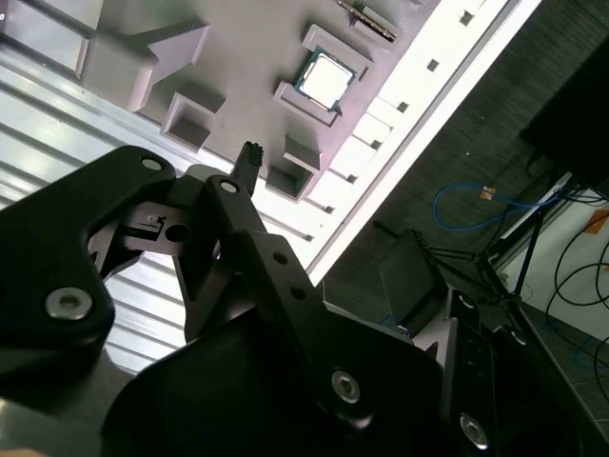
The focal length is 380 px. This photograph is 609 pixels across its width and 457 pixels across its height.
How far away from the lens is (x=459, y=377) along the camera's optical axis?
0.08 meters

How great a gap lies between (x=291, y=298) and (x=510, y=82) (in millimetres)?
1289

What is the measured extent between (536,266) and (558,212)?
218 millimetres

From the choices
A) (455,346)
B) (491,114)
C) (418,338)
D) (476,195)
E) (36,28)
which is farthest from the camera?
(476,195)

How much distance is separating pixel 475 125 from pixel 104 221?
129.7 cm

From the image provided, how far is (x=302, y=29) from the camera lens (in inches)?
11.39

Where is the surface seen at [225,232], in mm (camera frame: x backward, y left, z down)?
(-94, 19, 1)

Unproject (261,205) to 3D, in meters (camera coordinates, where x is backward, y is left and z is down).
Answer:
(-0.383, 0.042, -0.022)

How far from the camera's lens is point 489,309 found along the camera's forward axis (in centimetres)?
159.2

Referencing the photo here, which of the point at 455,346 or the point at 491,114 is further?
the point at 491,114

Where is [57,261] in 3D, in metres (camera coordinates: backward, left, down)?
(-0.064, 0.042, 0.006)

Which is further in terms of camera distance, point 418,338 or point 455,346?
point 418,338

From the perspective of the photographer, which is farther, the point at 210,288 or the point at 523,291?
the point at 523,291

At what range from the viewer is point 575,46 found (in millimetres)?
1054

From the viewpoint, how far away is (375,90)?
313 mm

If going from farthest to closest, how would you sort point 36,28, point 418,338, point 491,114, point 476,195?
point 476,195 > point 491,114 > point 36,28 > point 418,338

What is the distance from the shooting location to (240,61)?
0.30 metres

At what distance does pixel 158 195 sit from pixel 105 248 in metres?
0.02

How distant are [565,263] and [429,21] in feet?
4.39

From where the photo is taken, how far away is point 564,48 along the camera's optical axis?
1058 mm

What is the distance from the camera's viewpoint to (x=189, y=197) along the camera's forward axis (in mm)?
105

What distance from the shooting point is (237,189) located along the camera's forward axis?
4.46 inches

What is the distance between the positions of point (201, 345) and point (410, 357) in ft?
0.15
